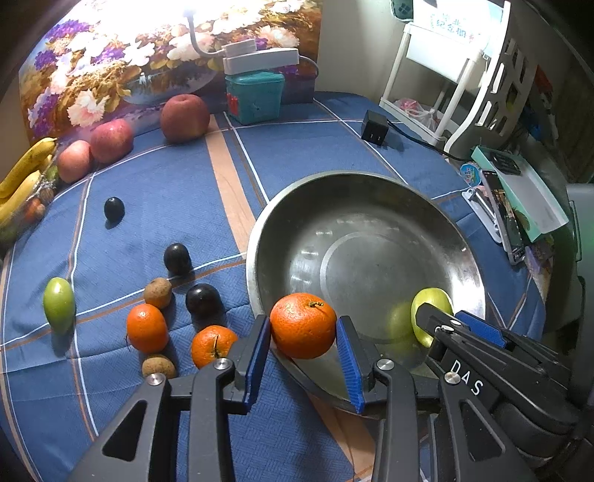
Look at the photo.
Would you say the steel bowl at (x=260, y=237) or the black charger at (x=375, y=127) is farther from the camera?
(A) the black charger
(B) the steel bowl

A

Would you say the teal box at (x=256, y=97) or point (x=341, y=240) is farther from the camera?
(A) the teal box at (x=256, y=97)
(B) point (x=341, y=240)

A

Would you say point (x=207, y=130) or point (x=390, y=127) is farther from the camera?
(A) point (x=390, y=127)
(B) point (x=207, y=130)

A

Would you say point (x=280, y=415) or point (x=382, y=167) is farther from the camera?
(A) point (x=382, y=167)
(B) point (x=280, y=415)

A

Compute the norm of the vector from the black charger at (x=375, y=127) to the teal box at (x=256, y=97).
(A) 6 centimetres
(B) 10 centimetres
(C) 19 centimetres

C

Estimate the distance between the camera and point (x=303, y=350).
(A) 6 centimetres
(B) 11 centimetres

B

Give me the depth of point (x=235, y=418).
(A) 13 centimetres
(B) 18 centimetres
(C) 9 centimetres
(D) 6 centimetres

A

Calculate the distance from point (x=390, y=127) to the steel bowl at (x=260, y=237).
(A) 114 centimetres
(B) 68 centimetres
(C) 40 centimetres

C

